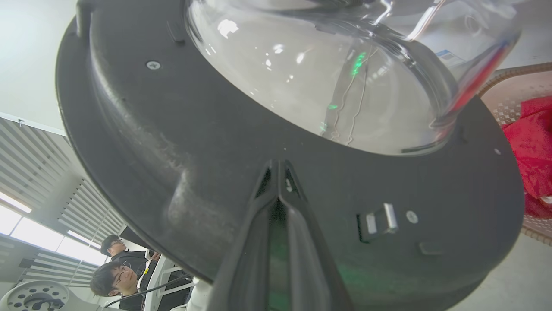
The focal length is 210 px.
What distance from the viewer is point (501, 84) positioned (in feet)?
1.16
